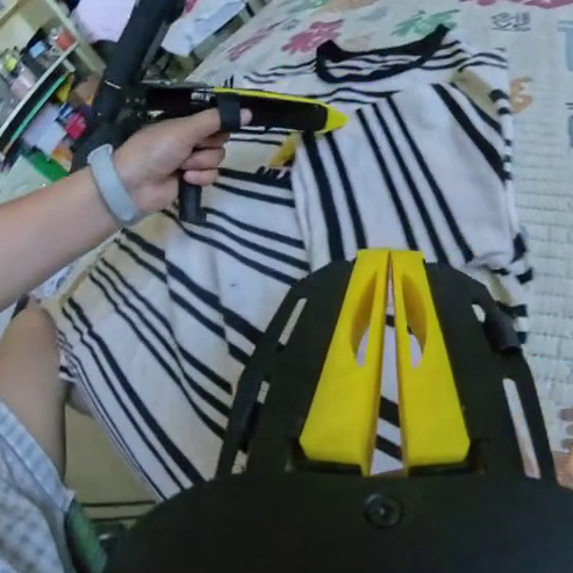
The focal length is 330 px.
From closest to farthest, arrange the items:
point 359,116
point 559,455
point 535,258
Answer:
point 559,455
point 535,258
point 359,116

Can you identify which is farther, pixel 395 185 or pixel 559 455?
pixel 395 185

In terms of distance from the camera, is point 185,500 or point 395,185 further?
point 395,185

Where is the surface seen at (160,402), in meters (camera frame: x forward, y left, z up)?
(0.313, 0.127, -0.111)

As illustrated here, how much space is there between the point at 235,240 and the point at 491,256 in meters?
0.237

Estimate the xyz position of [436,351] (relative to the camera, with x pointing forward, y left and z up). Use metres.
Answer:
(0.074, -0.036, -0.016)

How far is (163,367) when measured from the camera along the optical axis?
328 mm

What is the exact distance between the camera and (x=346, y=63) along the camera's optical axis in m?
0.384

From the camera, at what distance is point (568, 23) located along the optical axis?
8.96 inches

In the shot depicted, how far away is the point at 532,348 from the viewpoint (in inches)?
6.03

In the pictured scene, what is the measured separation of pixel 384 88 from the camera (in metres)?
0.317

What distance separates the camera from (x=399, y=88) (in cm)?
30.5

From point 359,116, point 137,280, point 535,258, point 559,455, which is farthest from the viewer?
point 137,280

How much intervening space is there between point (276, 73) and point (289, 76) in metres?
0.049

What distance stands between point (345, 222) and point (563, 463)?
0.231 meters

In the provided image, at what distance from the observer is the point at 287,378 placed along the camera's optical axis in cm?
7.9

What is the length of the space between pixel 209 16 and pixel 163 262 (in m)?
1.307

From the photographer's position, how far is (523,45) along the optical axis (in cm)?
24.7

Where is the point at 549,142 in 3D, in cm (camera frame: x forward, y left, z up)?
(19.1, -20.6, 11.9)

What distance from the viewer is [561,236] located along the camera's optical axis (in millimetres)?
163

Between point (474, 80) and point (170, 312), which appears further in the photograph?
point (170, 312)

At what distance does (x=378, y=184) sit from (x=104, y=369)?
1.273 feet

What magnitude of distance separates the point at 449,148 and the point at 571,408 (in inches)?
8.71
